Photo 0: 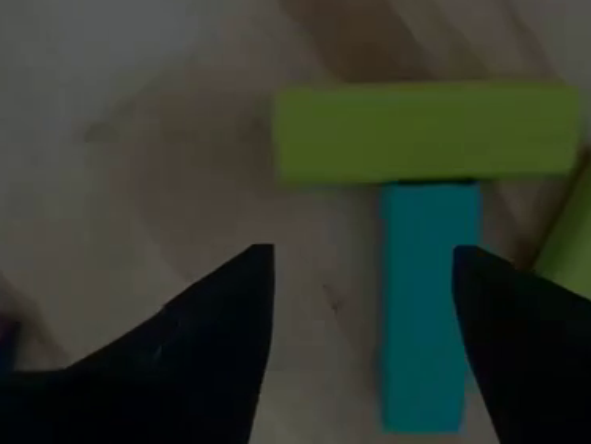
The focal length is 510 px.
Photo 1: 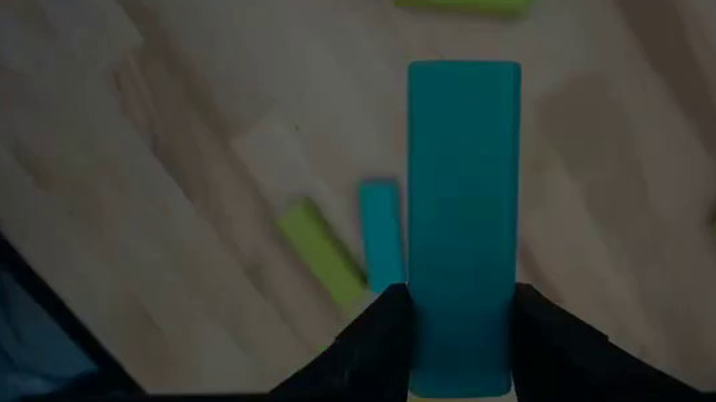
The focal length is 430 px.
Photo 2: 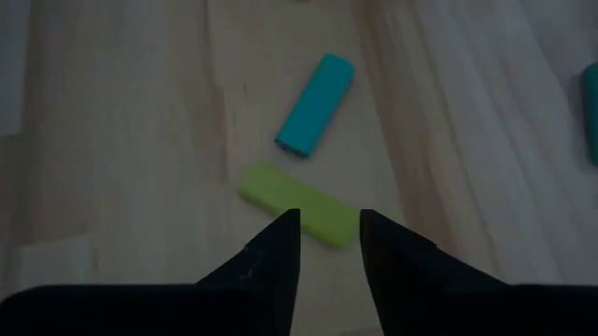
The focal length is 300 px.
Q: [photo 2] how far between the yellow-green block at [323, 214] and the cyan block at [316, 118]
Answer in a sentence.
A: As the crow flies, the yellow-green block at [323, 214] to the cyan block at [316, 118] is 6.4 centimeters.
